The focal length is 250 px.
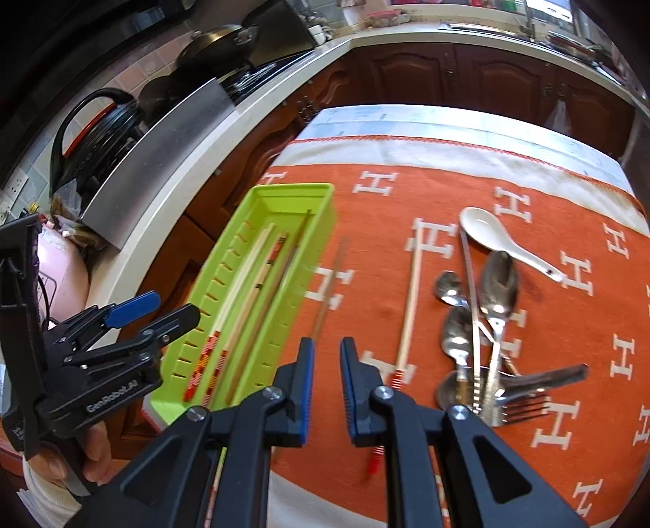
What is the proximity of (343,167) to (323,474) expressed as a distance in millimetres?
370

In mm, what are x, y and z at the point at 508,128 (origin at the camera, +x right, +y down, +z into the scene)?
(310, -258, 275)

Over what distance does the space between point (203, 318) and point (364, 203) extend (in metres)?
0.233

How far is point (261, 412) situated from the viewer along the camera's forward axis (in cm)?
6.9

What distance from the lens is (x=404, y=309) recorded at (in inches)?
8.41

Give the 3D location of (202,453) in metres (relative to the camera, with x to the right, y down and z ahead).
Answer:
(-0.036, 0.051, 0.053)

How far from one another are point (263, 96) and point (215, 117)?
0.104m

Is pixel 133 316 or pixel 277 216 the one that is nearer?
pixel 133 316

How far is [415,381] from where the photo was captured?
0.182 m

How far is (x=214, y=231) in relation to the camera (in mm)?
408

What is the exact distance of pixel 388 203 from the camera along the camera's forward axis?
273 millimetres

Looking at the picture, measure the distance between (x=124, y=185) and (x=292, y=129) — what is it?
39.4cm

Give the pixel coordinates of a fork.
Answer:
(529, 409)

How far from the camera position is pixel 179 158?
33.3 cm

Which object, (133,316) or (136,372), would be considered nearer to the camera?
(136,372)

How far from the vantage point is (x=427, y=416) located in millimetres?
71

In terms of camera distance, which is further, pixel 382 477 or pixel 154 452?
pixel 382 477

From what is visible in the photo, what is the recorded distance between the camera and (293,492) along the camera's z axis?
163mm
